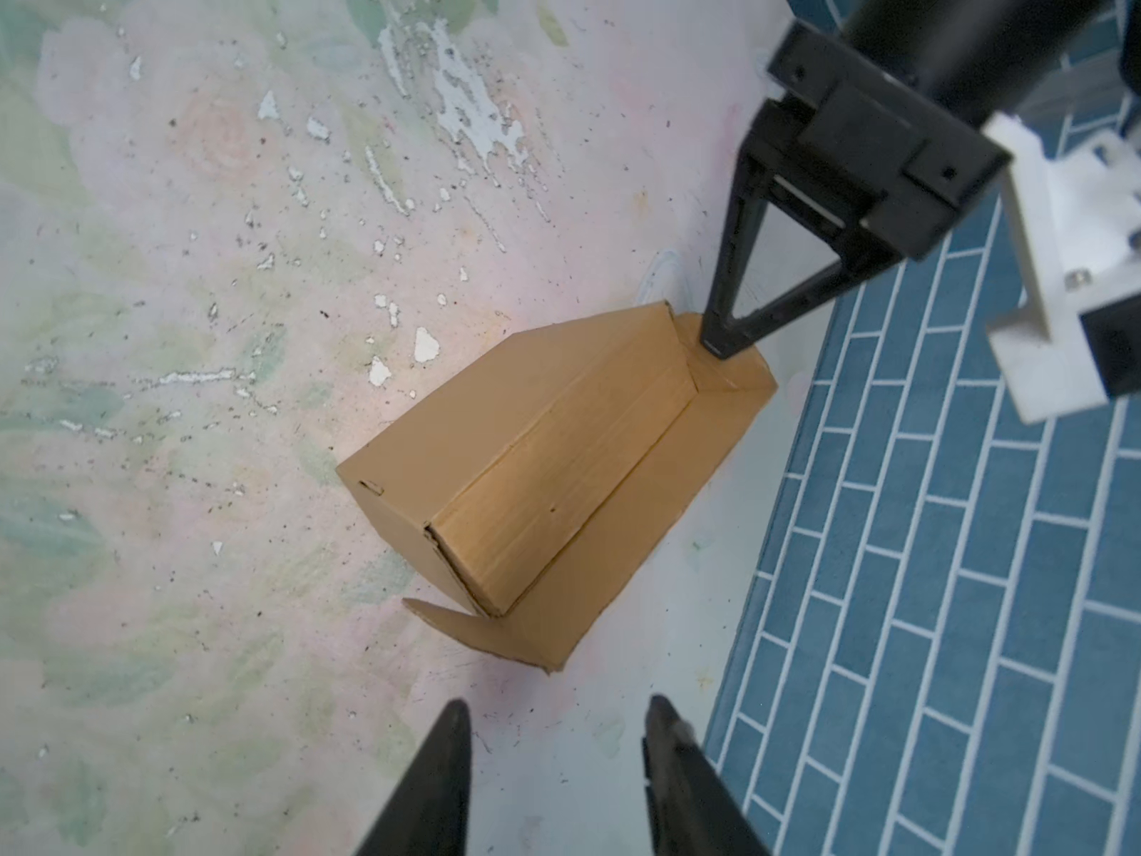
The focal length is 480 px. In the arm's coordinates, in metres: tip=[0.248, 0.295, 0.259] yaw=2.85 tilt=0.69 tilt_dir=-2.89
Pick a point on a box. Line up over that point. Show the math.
Box: pixel (528, 483)
Where the gripper would land: (311, 490)
Gap right in the picture ≈ 0.052 m
Gap up in the picture ≈ 0.025 m
Picture right, in the arm's axes = (cos(yaw), sin(yaw)) = (cos(2.85), sin(2.85)) = (-0.958, 0.287)
Picture up, in the arm's axes = (-sin(yaw), cos(yaw)) = (-0.287, -0.958)
Move = gap right · picture right + gap up · picture up = 0.052 · (-0.958, 0.287) + 0.025 · (-0.287, -0.958) = (-0.057, -0.009) m
Goal = tip + move = (0.248, 0.295) + (-0.057, -0.009) = (0.191, 0.286) m
Length of the move = √((-0.057)² + (-0.009)²) = 0.058 m
Lined up before moving (within 0.02 m)? 0.058 ≥ 0.02, so no
